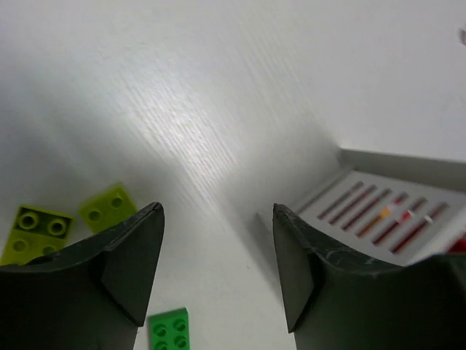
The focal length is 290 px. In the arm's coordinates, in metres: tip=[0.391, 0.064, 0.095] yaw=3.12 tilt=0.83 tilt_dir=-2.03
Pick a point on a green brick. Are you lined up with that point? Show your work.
Green brick: pixel (39, 232)
Going straight down, the gripper lands at: (176, 184)
Offset right in the image ≈ -0.092 m
Offset up in the image ≈ -0.022 m
Image right, in the arm's axes = (cos(yaw), sin(yaw)) = (cos(3.12), sin(3.12)) = (-1.000, 0.022)
Image up, in the arm's axes = (-sin(yaw), cos(yaw)) = (-0.022, -1.000)
Move = offset right * image right + offset up * image up = -0.092 * (-1.000, 0.022) + (-0.022) * (-0.022, -1.000) = (0.092, 0.020) m
Target = tip + move = (0.391, 0.064) + (0.092, 0.020) = (0.483, 0.084) m
Length of the move = sqrt(0.092^2 + 0.020^2) = 0.094 m
Lined up (within 0.02 m)? 0.094 >= 0.02, so no
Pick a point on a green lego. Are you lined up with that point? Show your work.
Green lego: pixel (169, 326)
Going straight down, the gripper lands at: (176, 184)
Offset right in the image ≈ -0.010 m
Offset up in the image ≈ -0.116 m
Image right, in the arm's axes = (cos(yaw), sin(yaw)) = (cos(3.12), sin(3.12)) = (-1.000, 0.022)
Image up, in the arm's axes = (-sin(yaw), cos(yaw)) = (-0.022, -1.000)
Move = offset right * image right + offset up * image up = -0.010 * (-1.000, 0.022) + (-0.116) * (-0.022, -1.000) = (0.013, 0.116) m
Target = tip + move = (0.391, 0.064) + (0.013, 0.116) = (0.404, 0.180) m
Length of the move = sqrt(0.013^2 + 0.116^2) = 0.117 m
Lined up (within 0.02 m)? 0.117 >= 0.02, so no
